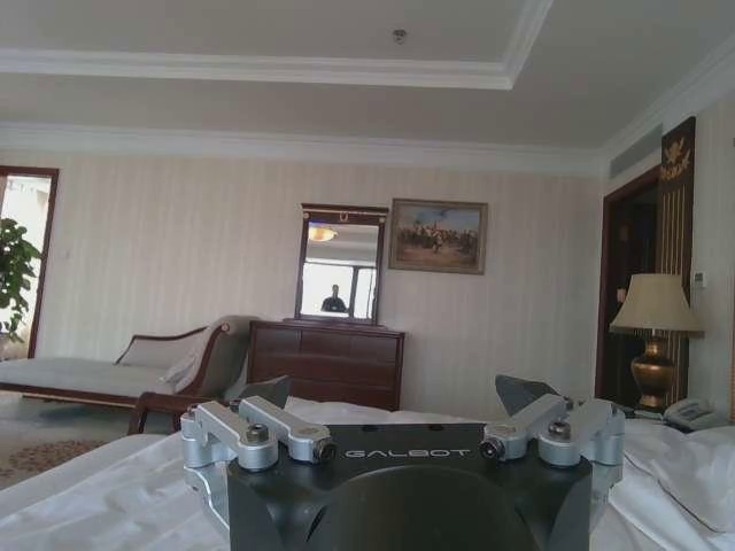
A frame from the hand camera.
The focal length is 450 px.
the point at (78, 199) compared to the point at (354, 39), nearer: point at (354, 39)
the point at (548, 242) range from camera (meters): 3.74
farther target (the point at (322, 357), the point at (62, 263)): point at (62, 263)
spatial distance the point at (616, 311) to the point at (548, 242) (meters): 0.75
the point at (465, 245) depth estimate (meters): 3.78
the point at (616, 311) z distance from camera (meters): 3.50
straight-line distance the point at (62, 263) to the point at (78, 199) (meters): 0.60
